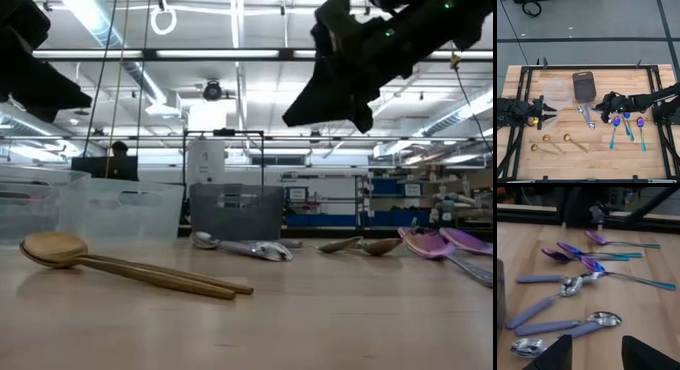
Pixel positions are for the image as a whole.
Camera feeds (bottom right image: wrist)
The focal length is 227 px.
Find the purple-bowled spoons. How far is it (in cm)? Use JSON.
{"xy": [593, 264], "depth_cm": 46.6}
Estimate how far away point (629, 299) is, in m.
0.41
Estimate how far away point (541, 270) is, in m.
0.48
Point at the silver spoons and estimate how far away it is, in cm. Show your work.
Location: (563, 323)
Opposite edges: (516, 328), (618, 317)
Size in the image = sqrt((618 - 516)^2 + (328 - 317)^2) = 103 px
Real size ≈ 15.9 cm
Depth = focal length * real size / size in the image = 227 * 15.9 / 103 = 35.0 cm
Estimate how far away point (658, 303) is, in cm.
40.8
